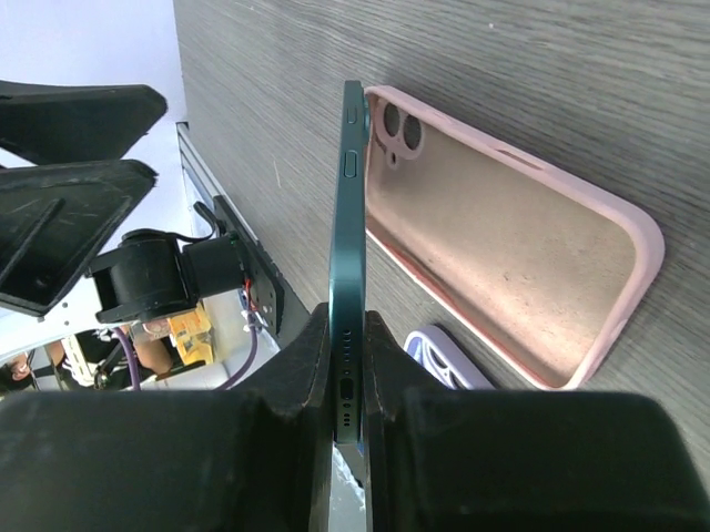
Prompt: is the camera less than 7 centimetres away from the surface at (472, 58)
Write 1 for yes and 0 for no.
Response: 0

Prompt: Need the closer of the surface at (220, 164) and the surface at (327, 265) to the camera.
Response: surface at (327, 265)

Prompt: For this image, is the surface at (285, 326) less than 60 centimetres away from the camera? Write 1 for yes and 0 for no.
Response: 1

